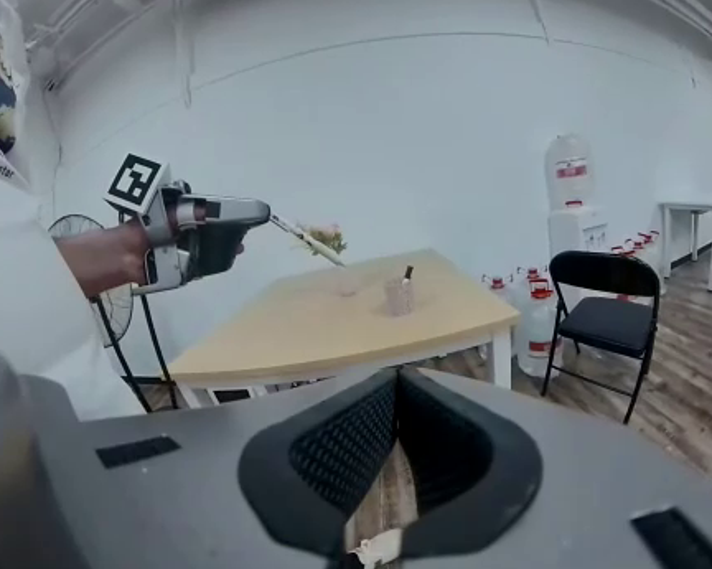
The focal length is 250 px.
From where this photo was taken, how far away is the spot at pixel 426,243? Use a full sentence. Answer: The camera sees the spot at pixel 426,243 at a depth of 144.9 cm.
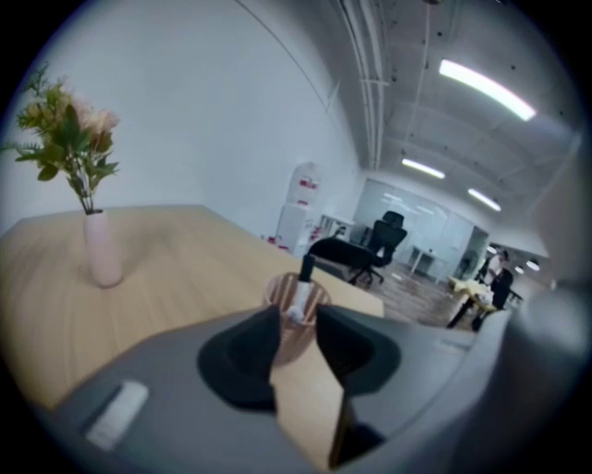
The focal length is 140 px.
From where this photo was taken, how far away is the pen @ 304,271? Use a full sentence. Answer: The camera sees the pen @ 304,271 at a depth of 18.9 cm.
